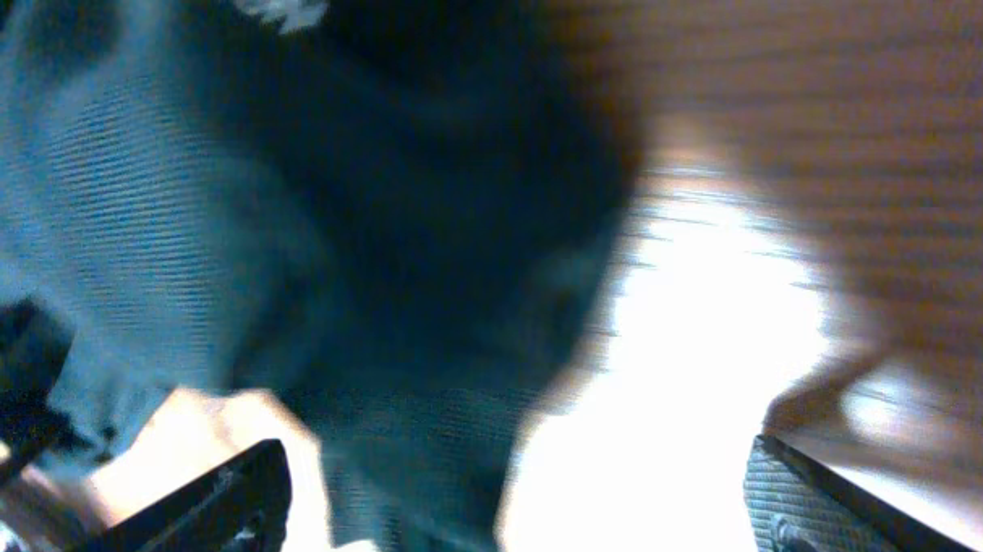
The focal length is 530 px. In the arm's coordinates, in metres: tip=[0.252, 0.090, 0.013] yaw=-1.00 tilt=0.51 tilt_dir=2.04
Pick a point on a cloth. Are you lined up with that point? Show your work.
Cloth: at (438, 454)
Going straight down, the gripper lands at: (512, 482)
Error right in the image ≈ -0.005 m
Error up in the image ≈ 0.014 m
Image right, in the arm's axes = (cos(yaw), sin(yaw)) = (cos(-1.00), sin(-1.00)) = (0.540, -0.841)
Image up, in the arm's axes = (-sin(yaw), cos(yaw)) = (0.841, 0.540)
Move = error right · image right + error up · image up = -0.005 · (0.540, -0.841) + 0.014 · (0.841, 0.540) = (0.009, 0.012) m
New position = tip + move = (0.252, 0.090) + (0.009, 0.012) = (0.261, 0.102) m
Length of the move = √(0.009² + 0.012²) = 0.015 m
Lined up (within 0.02 m)? 0.015 < 0.02, so yes
